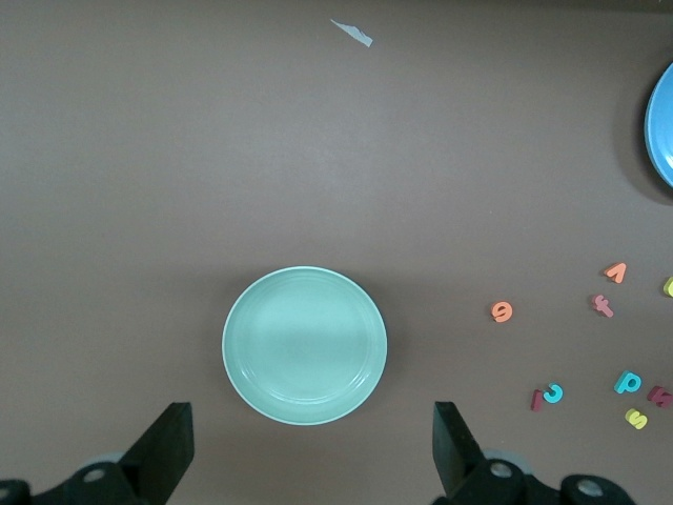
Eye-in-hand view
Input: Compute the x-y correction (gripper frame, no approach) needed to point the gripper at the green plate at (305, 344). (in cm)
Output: 3.3 cm to the left and 7.8 cm down
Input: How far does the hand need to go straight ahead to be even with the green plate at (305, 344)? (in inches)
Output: 13.5 in
